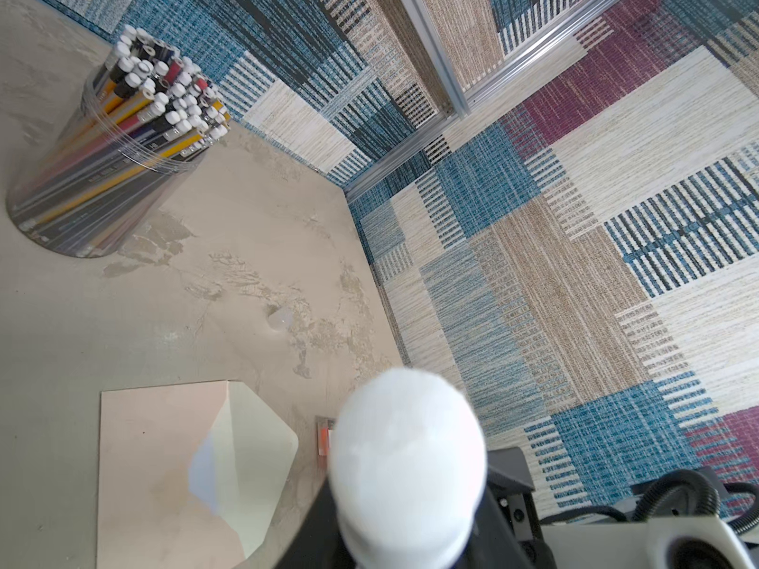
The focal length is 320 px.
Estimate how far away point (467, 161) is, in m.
0.803
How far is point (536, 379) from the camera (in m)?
0.663
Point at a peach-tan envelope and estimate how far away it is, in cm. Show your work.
Position in the image: (154, 444)
Edges: (98, 474), (288, 474)
Size in the image = 288 - 98 = 190 px
Actual size ≈ 17.6 cm
Depth = focal length * actual size / size in the image = 320 * 17.6 / 190 = 29.6 cm
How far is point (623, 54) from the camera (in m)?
0.665
